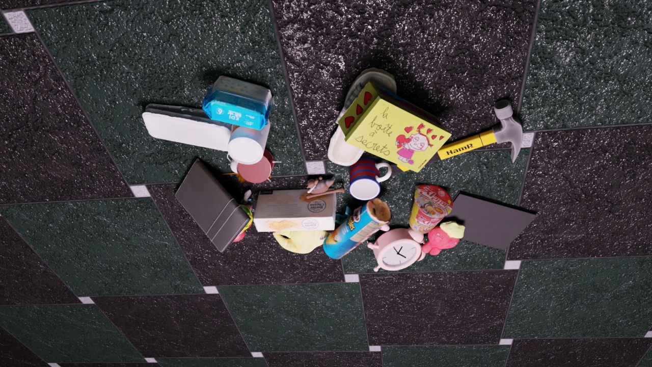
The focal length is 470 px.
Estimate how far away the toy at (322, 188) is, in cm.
120.6
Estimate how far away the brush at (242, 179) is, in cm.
121.0
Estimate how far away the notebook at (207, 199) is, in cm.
121.9
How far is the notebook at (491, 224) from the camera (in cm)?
129.1
